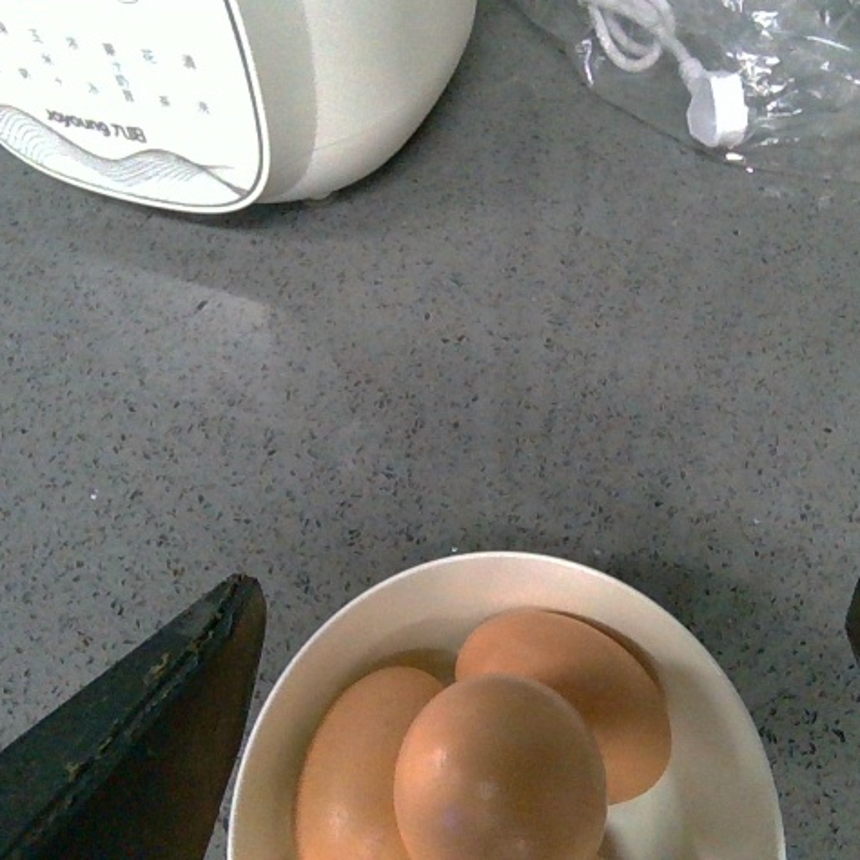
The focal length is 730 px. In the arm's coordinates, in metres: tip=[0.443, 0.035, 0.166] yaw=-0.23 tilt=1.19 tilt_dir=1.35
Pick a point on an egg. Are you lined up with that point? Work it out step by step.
Egg: at (499, 772)
Spot straight below the gripper: (528, 692)
Offset right in the picture ≈ -0.005 m
Offset up in the picture ≈ -0.014 m
Picture right, in the arm's axes = (cos(yaw), sin(yaw)) = (cos(-0.23), sin(-0.23)) = (0.974, -0.228)
Picture up, in the arm's axes = (-sin(yaw), cos(yaw)) = (0.228, 0.974)
Move = offset right × picture right + offset up × picture up = -0.005 × (0.974, -0.228) + (-0.014) × (0.228, 0.974) = (-0.008, -0.012) m
Goal = tip + move = (0.443, 0.035) + (-0.008, -0.012) = (0.435, 0.023) m
Length of the move = √((-0.008)² + (-0.012)²) = 0.014 m
Lined up (within 0.02 m)? 0.014 < 0.02, so yes
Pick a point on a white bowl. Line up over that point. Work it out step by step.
White bowl: at (699, 679)
Spot straight below the gripper: (528, 692)
Offset right in the picture ≈ 0.042 m
Offset up in the picture ≈ 0.015 m
Picture right, in the arm's axes = (cos(yaw), sin(yaw)) = (cos(-0.23), sin(-0.23)) = (0.974, -0.228)
Picture up, in the arm's axes = (-sin(yaw), cos(yaw)) = (0.228, 0.974)
Move = offset right × picture right + offset up × picture up = 0.042 × (0.974, -0.228) + 0.015 × (0.228, 0.974) = (0.044, 0.005) m
Goal = tip + move = (0.443, 0.035) + (0.044, 0.005) = (0.487, 0.040) m
Length of the move = √(0.044² + 0.005²) = 0.044 m
Lined up before the move (within 0.02 m)? 0.044 ≥ 0.02, so no
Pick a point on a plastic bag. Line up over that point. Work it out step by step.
Plastic bag: at (735, 71)
Spot straight below the gripper: (528, 692)
Offset right in the picture ≈ 0.108 m
Offset up in the picture ≈ 0.297 m
Picture right, in the arm's axes = (cos(yaw), sin(yaw)) = (cos(-0.23), sin(-0.23)) = (0.974, -0.228)
Picture up, in the arm's axes = (-sin(yaw), cos(yaw)) = (0.228, 0.974)
Move = offset right × picture right + offset up × picture up = 0.108 × (0.974, -0.228) + 0.297 × (0.228, 0.974) = (0.173, 0.265) m
Goal = tip + move = (0.443, 0.035) + (0.173, 0.265) = (0.616, 0.300) m
Length of the move = √(0.173² + 0.265²) = 0.316 m
Lined up before the move (within 0.02 m)? 0.316 ≥ 0.02, so no
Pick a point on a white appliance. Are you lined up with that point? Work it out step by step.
White appliance: at (175, 82)
Spot straight below the gripper: (528, 692)
Offset right in the picture ≈ -0.115 m
Offset up in the picture ≈ 0.203 m
Picture right, in the arm's axes = (cos(yaw), sin(yaw)) = (cos(-0.23), sin(-0.23)) = (0.974, -0.228)
Picture up, in the arm's axes = (-sin(yaw), cos(yaw)) = (0.228, 0.974)
Move = offset right × picture right + offset up × picture up = -0.115 × (0.974, -0.228) + 0.203 × (0.228, 0.974) = (-0.066, 0.224) m
Goal = tip + move = (0.443, 0.035) + (-0.066, 0.224) = (0.377, 0.259) m
Length of the move = √((-0.066)² + 0.224²) = 0.234 m
Lined up (within 0.02 m)? 0.234 ≥ 0.02, so no
